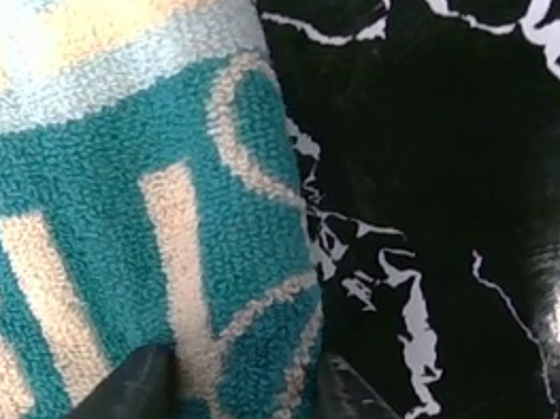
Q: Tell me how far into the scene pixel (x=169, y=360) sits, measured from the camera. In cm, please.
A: 14.2cm.
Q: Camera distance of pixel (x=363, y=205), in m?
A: 0.149m.
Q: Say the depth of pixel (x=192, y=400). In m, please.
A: 0.139m.
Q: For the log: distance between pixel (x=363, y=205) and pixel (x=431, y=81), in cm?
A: 2.4cm.
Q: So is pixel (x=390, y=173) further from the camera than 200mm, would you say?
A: No.
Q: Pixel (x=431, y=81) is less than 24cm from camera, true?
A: Yes.
